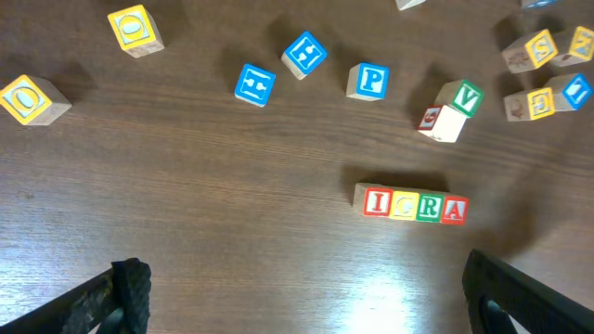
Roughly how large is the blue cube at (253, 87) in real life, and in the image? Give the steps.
Actual size ≈ 3.1 cm
Edge pixels: (248, 101), (261, 69)
Apparent size = sqrt((261 - 248)^2 + (101 - 69)^2) = 35 px
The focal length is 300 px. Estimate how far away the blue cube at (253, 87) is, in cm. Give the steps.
Distance from the camera = focal length * actual size / apparent size = 300 * 3.1 / 35 = 26.6 cm
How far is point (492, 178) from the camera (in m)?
0.365
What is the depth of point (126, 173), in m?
0.294
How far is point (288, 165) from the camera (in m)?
0.321
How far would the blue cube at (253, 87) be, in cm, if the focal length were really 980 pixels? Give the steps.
Distance from the camera = focal length * actual size / apparent size = 980 * 3.1 / 35 = 86.8 cm
